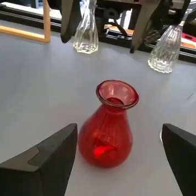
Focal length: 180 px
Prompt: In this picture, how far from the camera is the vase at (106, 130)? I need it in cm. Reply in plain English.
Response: That's 17.6 centimetres.

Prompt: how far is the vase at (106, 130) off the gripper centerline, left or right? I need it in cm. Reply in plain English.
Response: Best guess: 0.6 centimetres left.

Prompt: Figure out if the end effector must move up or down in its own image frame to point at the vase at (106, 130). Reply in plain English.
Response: Down in the wrist-cam view.

